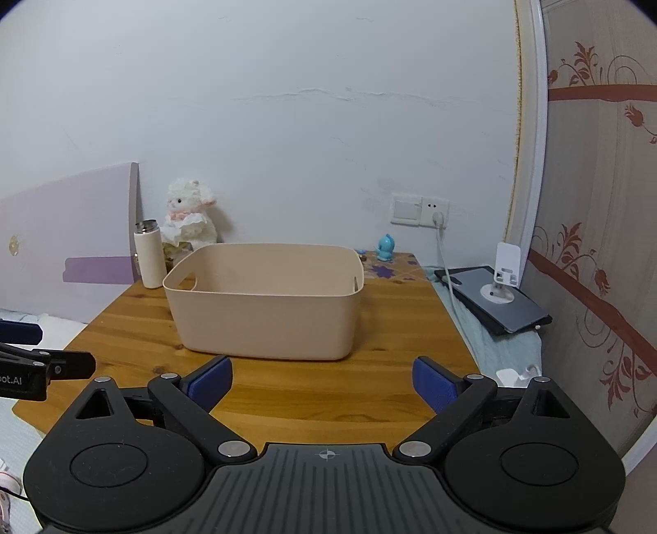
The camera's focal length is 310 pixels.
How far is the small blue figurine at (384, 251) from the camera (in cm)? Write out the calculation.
Actual size: about 7.4 cm
Endpoints: (382, 261), (388, 234)
Apparent size = sqrt((388 - 382)^2 + (261 - 234)^2) = 28 px
Depth = focal length * actual size / apparent size = 310 * 7.4 / 28 = 81.9 cm
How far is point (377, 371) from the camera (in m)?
0.429
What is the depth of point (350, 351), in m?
0.471
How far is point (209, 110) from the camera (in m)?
0.710
